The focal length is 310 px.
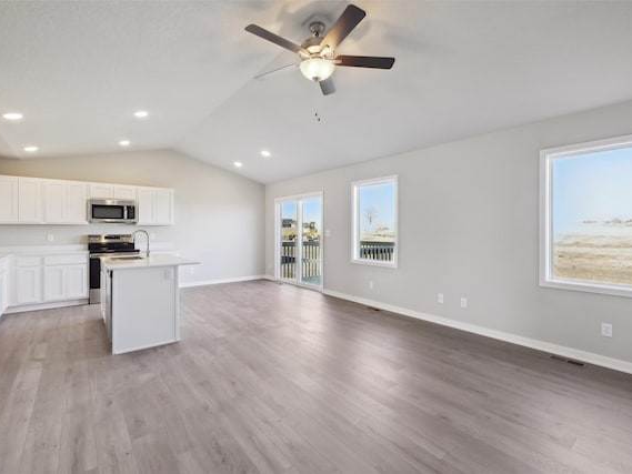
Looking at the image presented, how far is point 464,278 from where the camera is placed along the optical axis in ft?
13.8

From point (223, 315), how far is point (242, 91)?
3.21m

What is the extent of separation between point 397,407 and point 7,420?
9.10 ft

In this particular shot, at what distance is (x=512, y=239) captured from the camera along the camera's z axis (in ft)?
12.3

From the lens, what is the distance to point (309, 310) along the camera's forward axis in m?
5.14

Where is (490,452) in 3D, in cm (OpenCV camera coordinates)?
(104, 129, 192)

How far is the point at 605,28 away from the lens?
2.30 metres

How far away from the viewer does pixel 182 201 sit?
709 centimetres

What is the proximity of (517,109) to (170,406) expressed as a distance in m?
4.29

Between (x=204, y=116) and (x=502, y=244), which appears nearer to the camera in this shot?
(x=502, y=244)

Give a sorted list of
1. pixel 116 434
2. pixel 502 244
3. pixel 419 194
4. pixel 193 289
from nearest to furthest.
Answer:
pixel 116 434 → pixel 502 244 → pixel 419 194 → pixel 193 289

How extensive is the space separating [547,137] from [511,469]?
10.6 feet

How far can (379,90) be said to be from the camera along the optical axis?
3534 mm

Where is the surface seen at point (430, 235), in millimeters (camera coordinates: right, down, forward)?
(1642, -17, 4574)

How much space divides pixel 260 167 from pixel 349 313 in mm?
3877

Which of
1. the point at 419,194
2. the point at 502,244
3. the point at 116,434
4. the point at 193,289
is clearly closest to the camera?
the point at 116,434

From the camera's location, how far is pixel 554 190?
11.4ft

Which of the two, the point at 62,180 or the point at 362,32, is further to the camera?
the point at 62,180

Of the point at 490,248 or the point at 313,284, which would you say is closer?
the point at 490,248

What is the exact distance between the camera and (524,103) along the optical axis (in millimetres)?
3273

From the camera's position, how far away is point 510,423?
7.19ft

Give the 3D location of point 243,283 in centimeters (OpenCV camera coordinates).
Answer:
(-175, 112, 756)

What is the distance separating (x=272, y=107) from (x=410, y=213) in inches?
100
